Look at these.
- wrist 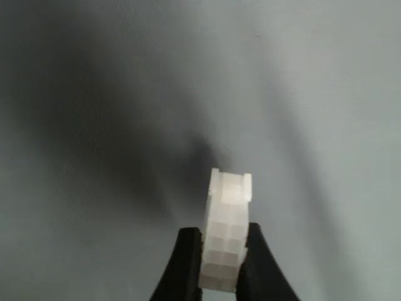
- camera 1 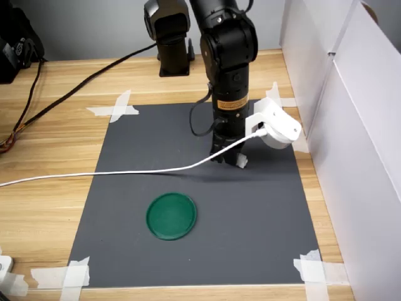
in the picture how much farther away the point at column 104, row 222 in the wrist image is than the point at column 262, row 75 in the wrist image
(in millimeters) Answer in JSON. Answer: {"result_mm": 23}
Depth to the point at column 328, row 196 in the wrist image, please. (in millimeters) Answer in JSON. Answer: {"result_mm": 144}
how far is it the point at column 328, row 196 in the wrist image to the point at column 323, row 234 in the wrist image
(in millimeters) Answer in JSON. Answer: {"result_mm": 17}
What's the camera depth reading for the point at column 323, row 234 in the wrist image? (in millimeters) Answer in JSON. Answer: {"result_mm": 151}
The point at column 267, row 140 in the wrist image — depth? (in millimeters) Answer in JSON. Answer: {"result_mm": 135}
